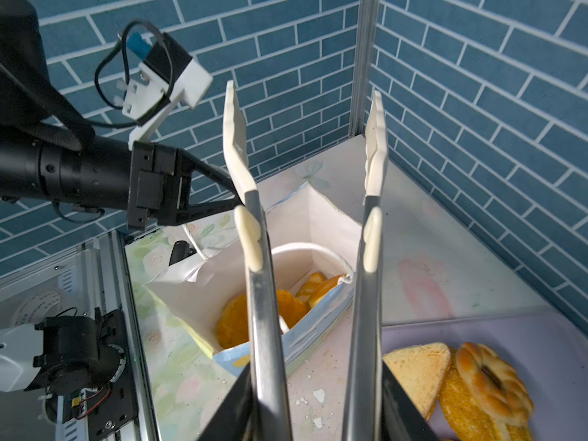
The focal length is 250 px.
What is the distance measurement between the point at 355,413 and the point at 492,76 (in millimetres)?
537

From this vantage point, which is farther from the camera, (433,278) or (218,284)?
(433,278)

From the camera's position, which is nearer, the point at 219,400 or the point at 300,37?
the point at 219,400

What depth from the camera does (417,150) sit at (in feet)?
1.988

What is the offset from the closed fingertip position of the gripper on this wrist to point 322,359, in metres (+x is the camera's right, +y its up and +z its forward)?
(0.046, -0.181, 0.344)

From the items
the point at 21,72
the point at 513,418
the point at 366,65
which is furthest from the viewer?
the point at 366,65

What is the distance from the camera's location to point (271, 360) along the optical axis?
0.073 m

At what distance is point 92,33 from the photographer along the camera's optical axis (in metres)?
0.414

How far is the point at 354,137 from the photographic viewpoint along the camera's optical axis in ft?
2.464

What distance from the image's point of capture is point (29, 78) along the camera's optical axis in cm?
15.9

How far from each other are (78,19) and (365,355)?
560 mm

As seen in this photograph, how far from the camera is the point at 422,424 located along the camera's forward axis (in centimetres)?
6.1

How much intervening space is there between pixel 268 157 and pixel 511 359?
67.9 cm

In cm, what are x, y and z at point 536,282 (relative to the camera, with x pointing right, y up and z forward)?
(49.2, -11.7, 46.2)

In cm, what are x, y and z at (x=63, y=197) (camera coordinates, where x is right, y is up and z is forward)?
(-17.5, 1.6, 20.4)

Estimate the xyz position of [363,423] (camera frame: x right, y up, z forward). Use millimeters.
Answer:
(19, -50, 62)

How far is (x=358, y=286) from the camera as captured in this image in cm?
8.1

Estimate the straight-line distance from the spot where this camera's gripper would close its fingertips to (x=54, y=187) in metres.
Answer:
0.222

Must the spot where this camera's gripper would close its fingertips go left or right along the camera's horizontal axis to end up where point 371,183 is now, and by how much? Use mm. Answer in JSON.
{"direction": "right", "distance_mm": 28}

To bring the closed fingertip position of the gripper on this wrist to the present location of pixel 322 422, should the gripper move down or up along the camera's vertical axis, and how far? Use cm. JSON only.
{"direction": "down", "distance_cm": 25.0}

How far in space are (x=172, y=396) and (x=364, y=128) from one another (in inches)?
30.43

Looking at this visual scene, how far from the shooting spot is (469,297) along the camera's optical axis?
1.524 ft

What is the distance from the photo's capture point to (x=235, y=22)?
0.490 metres

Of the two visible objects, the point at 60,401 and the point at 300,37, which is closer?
the point at 60,401

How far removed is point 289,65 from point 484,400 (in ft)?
2.220

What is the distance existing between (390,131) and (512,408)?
583mm

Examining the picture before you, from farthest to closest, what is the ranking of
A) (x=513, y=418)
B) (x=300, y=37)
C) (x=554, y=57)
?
(x=300, y=37) → (x=554, y=57) → (x=513, y=418)
